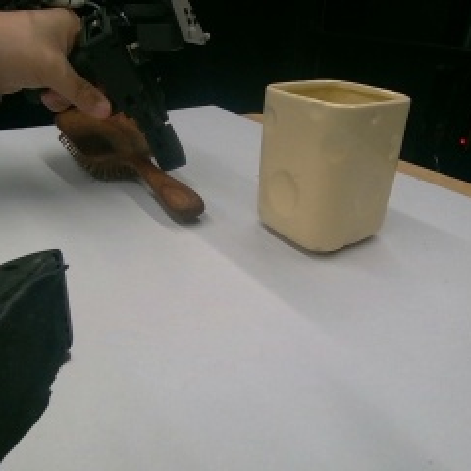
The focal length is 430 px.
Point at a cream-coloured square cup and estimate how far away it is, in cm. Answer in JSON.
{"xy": [332, 120], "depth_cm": 26.2}
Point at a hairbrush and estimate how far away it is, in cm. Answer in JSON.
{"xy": [104, 142], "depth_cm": 42.5}
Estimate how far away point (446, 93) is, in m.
1.77
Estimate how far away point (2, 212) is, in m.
0.35
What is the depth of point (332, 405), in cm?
19.8
